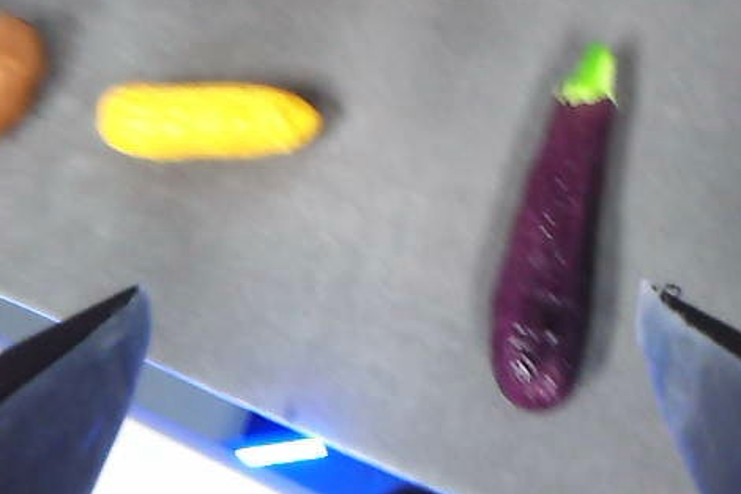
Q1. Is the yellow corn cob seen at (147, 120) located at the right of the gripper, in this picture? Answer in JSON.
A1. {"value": false}

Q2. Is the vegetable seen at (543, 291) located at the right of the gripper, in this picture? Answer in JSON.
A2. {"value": true}

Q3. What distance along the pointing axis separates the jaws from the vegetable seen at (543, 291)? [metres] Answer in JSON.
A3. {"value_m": 0.159}

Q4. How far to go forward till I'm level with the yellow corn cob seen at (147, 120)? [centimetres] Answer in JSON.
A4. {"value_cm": 26.3}

